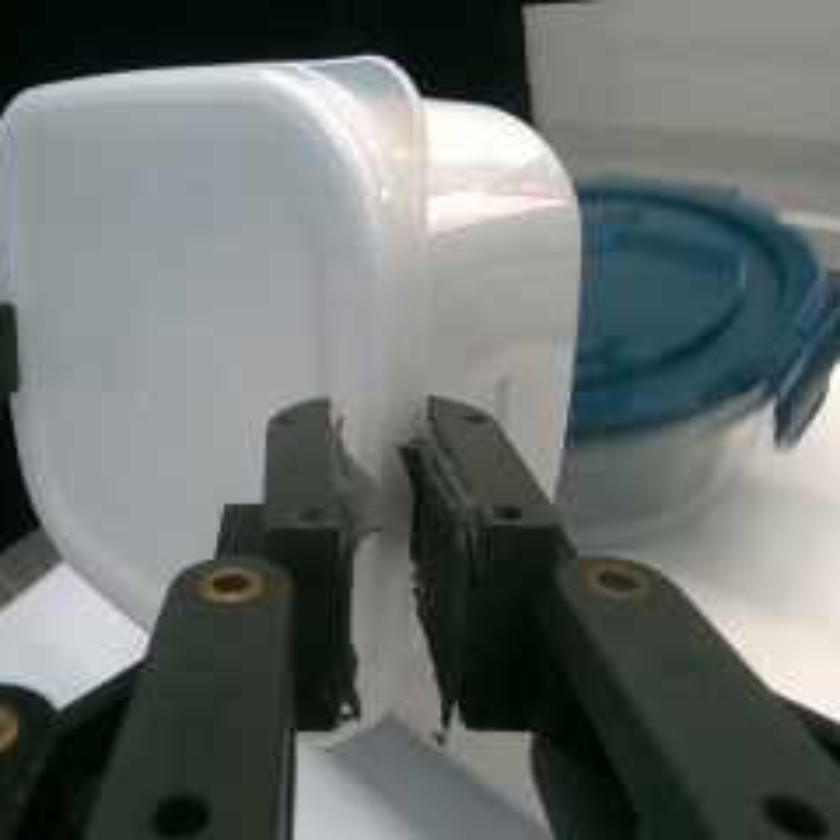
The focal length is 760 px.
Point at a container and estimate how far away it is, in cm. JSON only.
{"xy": [715, 320], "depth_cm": 21.6}
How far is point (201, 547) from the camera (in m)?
0.172
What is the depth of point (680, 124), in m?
1.585
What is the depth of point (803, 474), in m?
0.247
